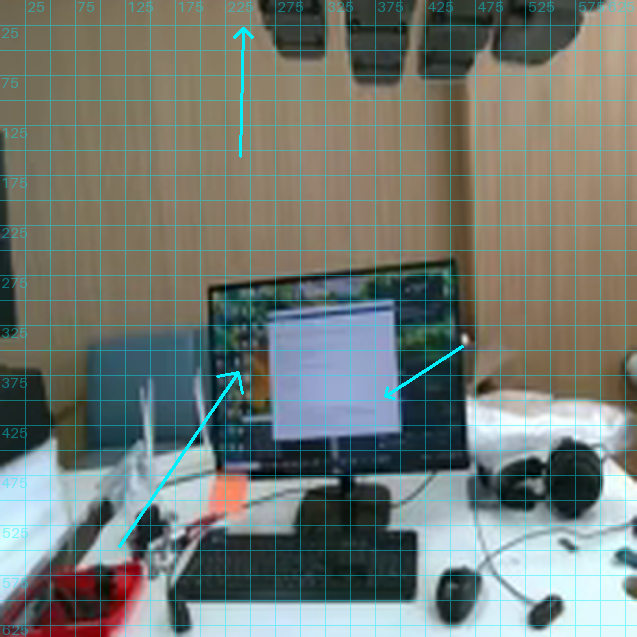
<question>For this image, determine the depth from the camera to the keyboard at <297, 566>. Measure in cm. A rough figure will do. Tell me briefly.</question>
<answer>It's about 98 cm away.</answer>
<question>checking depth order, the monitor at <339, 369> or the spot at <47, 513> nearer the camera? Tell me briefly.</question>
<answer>Going with the monitor at <339, 369>.</answer>
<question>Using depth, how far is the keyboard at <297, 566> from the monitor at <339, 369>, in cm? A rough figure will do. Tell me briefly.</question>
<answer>Approximately 30 cm.</answer>
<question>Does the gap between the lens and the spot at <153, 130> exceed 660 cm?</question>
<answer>No</answer>
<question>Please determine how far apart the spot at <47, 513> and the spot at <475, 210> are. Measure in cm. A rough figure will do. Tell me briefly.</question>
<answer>Around 192 cm, point to point.</answer>
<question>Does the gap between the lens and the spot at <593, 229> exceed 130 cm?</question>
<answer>Yes</answer>
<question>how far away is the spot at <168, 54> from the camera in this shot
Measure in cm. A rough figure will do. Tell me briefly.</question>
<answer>Somewhere near 263 cm.</answer>
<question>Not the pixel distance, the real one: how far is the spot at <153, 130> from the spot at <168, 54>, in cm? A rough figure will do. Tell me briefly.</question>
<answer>Straight line: 30 cm.</answer>
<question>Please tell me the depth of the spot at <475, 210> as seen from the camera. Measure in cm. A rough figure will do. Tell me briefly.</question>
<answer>Close to 240 cm.</answer>
